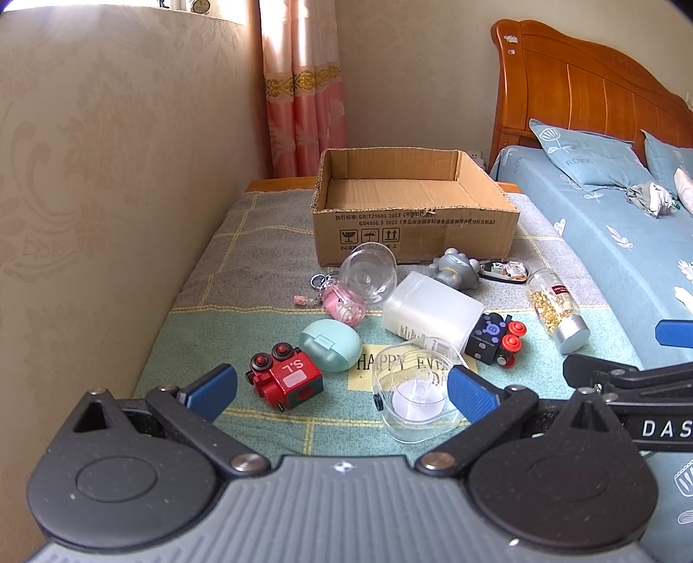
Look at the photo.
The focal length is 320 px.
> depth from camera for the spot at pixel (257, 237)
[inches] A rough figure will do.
17 inches
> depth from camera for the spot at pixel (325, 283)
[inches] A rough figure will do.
15 inches
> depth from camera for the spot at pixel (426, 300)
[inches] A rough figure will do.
11 inches
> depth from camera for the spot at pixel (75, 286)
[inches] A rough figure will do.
8 inches
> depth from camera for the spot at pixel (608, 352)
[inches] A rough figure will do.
11 inches
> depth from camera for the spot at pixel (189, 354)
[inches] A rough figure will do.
12 inches
